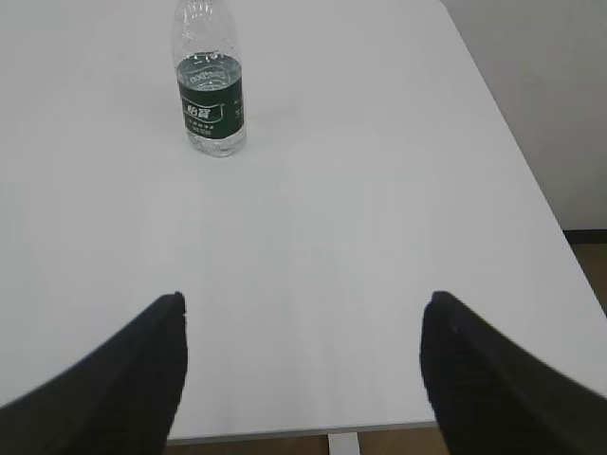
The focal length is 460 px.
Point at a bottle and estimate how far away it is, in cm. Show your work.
Pixel: (211, 80)
Edges: (176, 80), (241, 75)
Apparent span = sqrt((241 - 176)^2 + (80 - 75)^2) = 65 px
True span ≈ 5.7 cm
Distance from the camera = focal length * true span / apparent span = 460 * 5.7 / 65 = 40.3 cm
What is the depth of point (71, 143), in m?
0.462
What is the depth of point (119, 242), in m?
0.395
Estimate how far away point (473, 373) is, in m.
0.089
